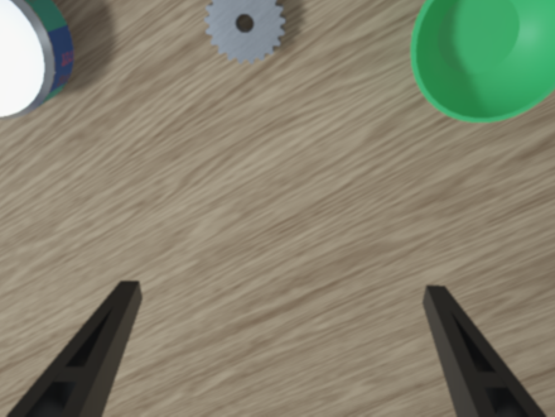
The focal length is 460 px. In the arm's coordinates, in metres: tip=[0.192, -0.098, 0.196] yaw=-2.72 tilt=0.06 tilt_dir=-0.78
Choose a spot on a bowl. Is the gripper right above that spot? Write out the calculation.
Bowl: pixel (497, 36)
Going straight down, the gripper lands at: (293, 70)
Offset right in the picture ≈ 0.123 m
Offset up in the picture ≈ 0.026 m
Picture right, in the arm's axes = (cos(yaw), sin(yaw)) = (cos(-2.72), sin(-2.72)) = (-0.912, -0.409)
Picture up, in the arm's axes = (-sin(yaw), cos(yaw)) = (0.409, -0.912)
Move = offset right * picture right + offset up * picture up = 0.123 * (-0.912, -0.409) + 0.026 * (0.409, -0.912) = (-0.102, -0.074) m
Target = tip + move = (0.192, -0.098) + (-0.102, -0.074) = (0.090, -0.172) m
Length of the move = sqrt((-0.102)^2 + (-0.074)^2) = 0.126 m
Lined up (within 0.02 m)? 0.126 >= 0.02, so no
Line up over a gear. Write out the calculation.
Gear: pixel (231, 28)
Going straight down, the gripper lands at: (293, 70)
Offset right in the picture ≈ -0.038 m
Offset up in the picture ≈ 0.028 m
Picture right, in the arm's axes = (cos(yaw), sin(yaw)) = (cos(-2.72), sin(-2.72)) = (-0.912, -0.409)
Picture up, in the arm's axes = (-sin(yaw), cos(yaw)) = (0.409, -0.912)
Move = offset right * picture right + offset up * picture up = -0.038 * (-0.912, -0.409) + 0.028 * (0.409, -0.912) = (0.046, -0.010) m
Target = tip + move = (0.192, -0.098) + (0.046, -0.010) = (0.238, -0.108) m
Length of the move = sqrt(0.046^2 + (-0.010)^2) = 0.047 m
Lined up already (within 0.02 m)? 0.047 >= 0.02, so no
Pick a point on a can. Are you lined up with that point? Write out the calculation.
Can: pixel (14, 44)
Going straight down, the gripper lands at: (293, 70)
Offset right in the picture ≈ -0.156 m
Offset up in the picture ≈ 0.018 m
Picture right, in the arm's axes = (cos(yaw), sin(yaw)) = (cos(-2.72), sin(-2.72)) = (-0.912, -0.409)
Picture up, in the arm's axes = (-sin(yaw), cos(yaw)) = (0.409, -0.912)
Move = offset right * picture right + offset up * picture up = -0.156 * (-0.912, -0.409) + 0.018 * (0.409, -0.912) = (0.150, 0.047) m
Target = tip + move = (0.192, -0.098) + (0.150, 0.047) = (0.342, -0.051) m
Length of the move = sqrt(0.150^2 + 0.047^2) = 0.157 m
Lined up (within 0.02 m)? 0.157 >= 0.02, so no
